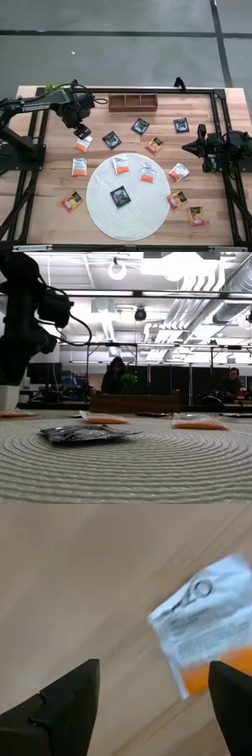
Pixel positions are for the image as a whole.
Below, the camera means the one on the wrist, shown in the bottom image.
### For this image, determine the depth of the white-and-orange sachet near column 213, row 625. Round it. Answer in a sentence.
The camera sees the white-and-orange sachet near column 213, row 625 at a depth of 16 cm.

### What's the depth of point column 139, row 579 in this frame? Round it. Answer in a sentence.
Point column 139, row 579 sits 15 cm from the camera.

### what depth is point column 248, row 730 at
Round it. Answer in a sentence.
The camera is separated from point column 248, row 730 by 8 cm.

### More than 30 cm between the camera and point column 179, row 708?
no

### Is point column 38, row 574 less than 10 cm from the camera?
no

